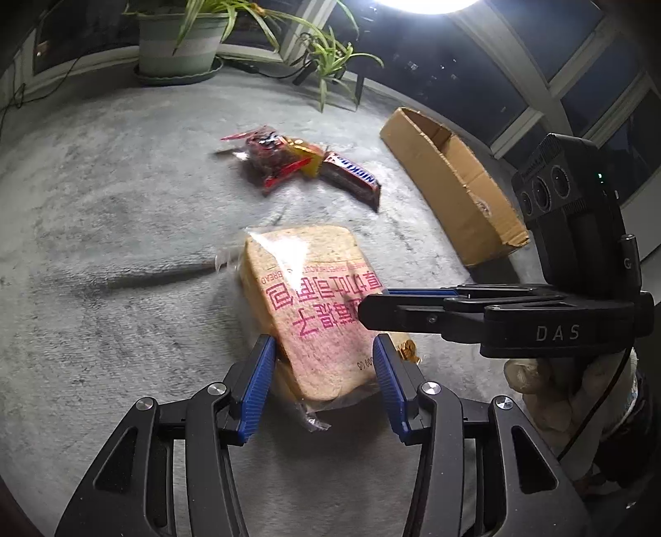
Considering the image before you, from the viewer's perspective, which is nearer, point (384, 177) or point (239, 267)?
point (239, 267)

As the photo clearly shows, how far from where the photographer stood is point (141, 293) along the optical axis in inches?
5.08

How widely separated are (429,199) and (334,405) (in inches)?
11.44

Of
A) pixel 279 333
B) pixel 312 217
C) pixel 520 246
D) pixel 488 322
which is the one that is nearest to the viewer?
pixel 488 322

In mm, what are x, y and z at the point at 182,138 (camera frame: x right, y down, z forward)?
(-144, -137, 199)

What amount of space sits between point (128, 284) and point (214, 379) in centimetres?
8.2

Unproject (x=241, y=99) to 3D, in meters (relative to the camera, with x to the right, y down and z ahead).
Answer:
(-0.115, -0.238, 0.271)

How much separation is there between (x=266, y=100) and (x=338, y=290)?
0.305 m

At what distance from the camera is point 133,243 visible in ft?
0.455

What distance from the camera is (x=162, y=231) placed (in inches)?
6.01

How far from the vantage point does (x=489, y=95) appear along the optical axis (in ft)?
1.858

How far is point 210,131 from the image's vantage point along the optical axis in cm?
21.7

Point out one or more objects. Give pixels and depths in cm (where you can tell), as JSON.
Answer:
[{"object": "potted plant", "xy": [178, 46]}, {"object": "open cardboard box", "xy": [455, 182], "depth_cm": 26.3}]

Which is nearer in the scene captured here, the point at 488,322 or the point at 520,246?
the point at 488,322

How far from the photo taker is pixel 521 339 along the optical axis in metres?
0.065

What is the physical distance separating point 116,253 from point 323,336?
150 mm

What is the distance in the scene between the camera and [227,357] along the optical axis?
5.38 inches

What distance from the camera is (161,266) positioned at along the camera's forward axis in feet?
0.466
